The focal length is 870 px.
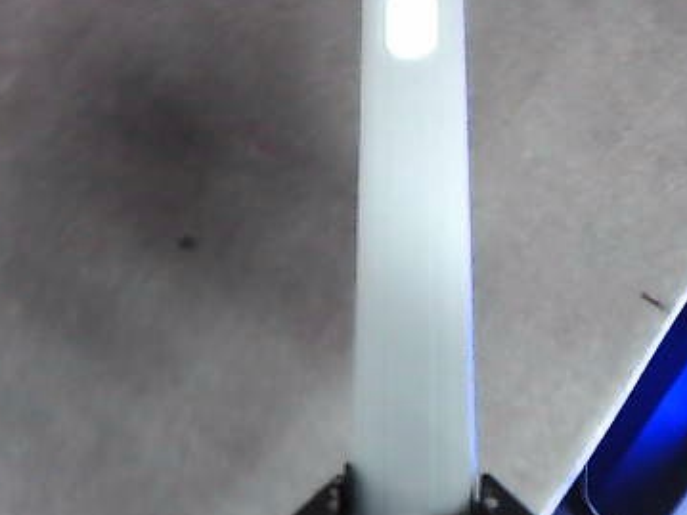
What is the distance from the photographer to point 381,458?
0.380ft

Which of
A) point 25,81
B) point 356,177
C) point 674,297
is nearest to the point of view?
point 674,297

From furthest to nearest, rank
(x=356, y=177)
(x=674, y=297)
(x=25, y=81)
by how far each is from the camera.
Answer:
(x=25, y=81) → (x=356, y=177) → (x=674, y=297)

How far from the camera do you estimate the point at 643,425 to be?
0.890 m

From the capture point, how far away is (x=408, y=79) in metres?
0.133

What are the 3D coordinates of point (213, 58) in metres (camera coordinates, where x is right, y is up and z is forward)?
(-0.044, 0.067, 0.308)

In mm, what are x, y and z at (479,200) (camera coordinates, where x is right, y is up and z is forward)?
(45, 19, 289)

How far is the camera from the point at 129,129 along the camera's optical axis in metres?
0.311

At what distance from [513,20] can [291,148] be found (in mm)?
85

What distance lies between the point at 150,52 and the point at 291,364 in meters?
0.118

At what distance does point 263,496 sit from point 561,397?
0.106 metres

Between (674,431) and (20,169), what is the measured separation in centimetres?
75.6

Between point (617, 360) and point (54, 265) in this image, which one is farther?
point (54, 265)

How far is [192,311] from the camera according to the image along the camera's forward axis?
30.2 centimetres

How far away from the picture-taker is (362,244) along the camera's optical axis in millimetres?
126

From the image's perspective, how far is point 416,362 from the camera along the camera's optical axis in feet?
0.387

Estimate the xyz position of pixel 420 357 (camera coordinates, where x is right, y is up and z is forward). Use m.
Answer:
(0.010, -0.014, 0.118)

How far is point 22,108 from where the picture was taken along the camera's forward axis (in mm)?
318

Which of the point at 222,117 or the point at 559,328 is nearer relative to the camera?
the point at 559,328

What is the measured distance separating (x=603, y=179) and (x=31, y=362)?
205 mm

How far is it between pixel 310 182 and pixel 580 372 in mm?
111

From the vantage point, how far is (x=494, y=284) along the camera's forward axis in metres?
0.286
